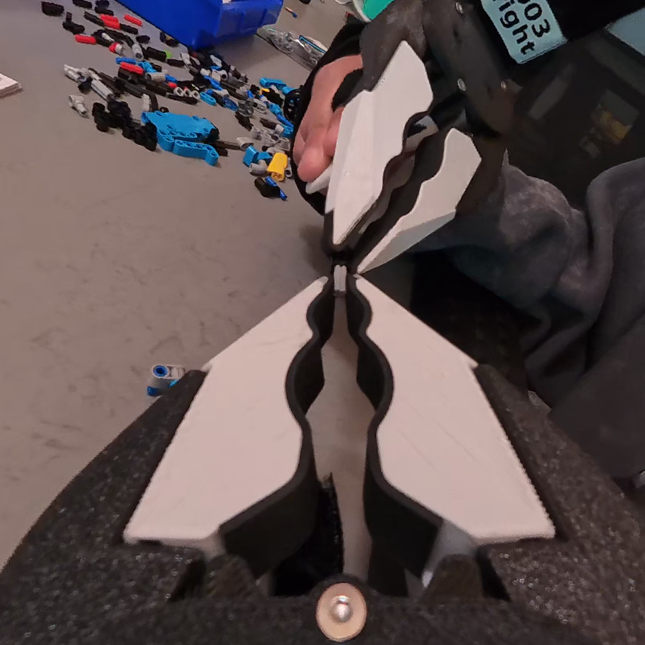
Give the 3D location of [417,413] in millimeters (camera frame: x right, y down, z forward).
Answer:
(18, 17, 83)

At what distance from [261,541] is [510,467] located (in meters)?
0.041

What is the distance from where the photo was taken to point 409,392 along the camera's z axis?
0.088m

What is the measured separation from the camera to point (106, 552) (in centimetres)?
6.3

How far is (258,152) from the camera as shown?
0.376m

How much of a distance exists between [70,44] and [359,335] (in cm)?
40.0

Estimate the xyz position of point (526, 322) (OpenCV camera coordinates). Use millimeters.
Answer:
(190, 0, 400)

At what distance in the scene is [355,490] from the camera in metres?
0.216

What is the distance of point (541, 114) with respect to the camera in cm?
130.3

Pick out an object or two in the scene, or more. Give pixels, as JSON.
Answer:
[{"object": "small light-grey pin", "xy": [340, 280]}]

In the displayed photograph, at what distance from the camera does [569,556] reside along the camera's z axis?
0.059m

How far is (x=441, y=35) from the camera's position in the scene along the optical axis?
0.195 m

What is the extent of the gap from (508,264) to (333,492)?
24.5 cm

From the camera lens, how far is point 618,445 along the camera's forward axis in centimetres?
28.2
